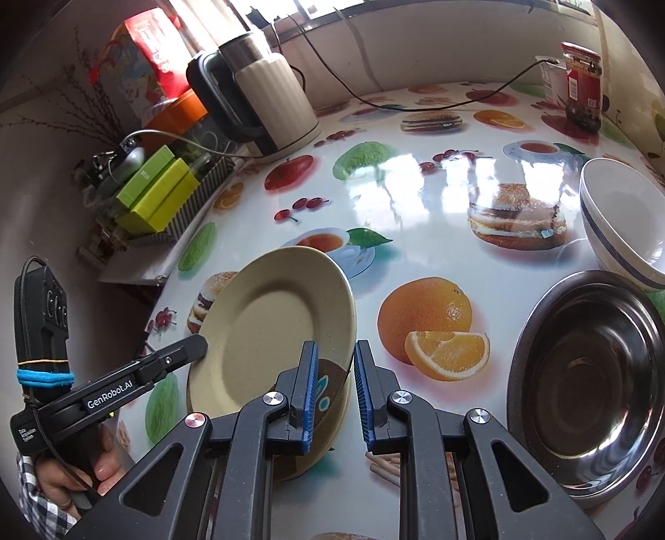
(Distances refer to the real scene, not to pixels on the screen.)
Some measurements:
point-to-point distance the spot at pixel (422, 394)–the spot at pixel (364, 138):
340 millimeters
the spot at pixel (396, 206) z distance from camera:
230 millimeters
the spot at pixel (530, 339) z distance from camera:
93 millimeters
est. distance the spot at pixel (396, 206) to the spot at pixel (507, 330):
150 millimeters
